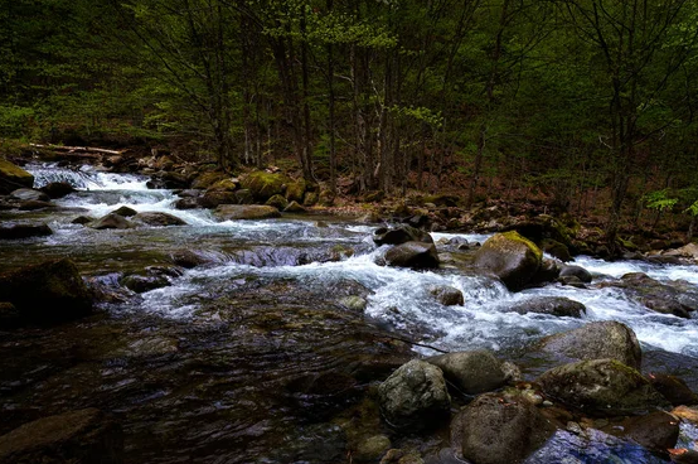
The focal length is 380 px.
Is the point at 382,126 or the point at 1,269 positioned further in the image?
the point at 382,126

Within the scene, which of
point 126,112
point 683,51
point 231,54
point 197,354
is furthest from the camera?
point 126,112

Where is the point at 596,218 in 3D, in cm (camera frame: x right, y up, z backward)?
(1155, 63, -1771)

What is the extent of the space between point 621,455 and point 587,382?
2.28 ft

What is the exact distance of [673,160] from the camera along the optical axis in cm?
1477

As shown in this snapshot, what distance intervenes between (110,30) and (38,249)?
481 inches

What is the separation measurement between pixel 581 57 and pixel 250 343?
14.8m

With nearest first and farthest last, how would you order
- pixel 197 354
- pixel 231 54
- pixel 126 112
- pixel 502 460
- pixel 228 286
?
1. pixel 502 460
2. pixel 197 354
3. pixel 228 286
4. pixel 231 54
5. pixel 126 112

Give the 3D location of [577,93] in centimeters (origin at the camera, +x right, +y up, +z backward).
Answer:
(786, 475, -1299)

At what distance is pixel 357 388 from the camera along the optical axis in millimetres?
3503

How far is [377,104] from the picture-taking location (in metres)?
17.1

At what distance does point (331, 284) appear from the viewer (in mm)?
6620

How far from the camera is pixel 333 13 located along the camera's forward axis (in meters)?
12.6

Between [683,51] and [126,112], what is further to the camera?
[126,112]

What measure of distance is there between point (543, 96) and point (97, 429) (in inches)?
696

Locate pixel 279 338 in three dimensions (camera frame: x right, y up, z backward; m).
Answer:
(-0.81, -1.23, -4.43)

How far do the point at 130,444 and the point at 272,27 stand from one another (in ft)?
46.5

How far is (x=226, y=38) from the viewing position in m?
18.4

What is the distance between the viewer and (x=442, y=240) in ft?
35.9

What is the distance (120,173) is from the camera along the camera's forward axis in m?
18.7

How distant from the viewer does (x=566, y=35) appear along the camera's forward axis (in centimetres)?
1465

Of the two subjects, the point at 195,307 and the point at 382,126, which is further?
the point at 382,126

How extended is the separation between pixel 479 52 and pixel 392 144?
6.29 meters
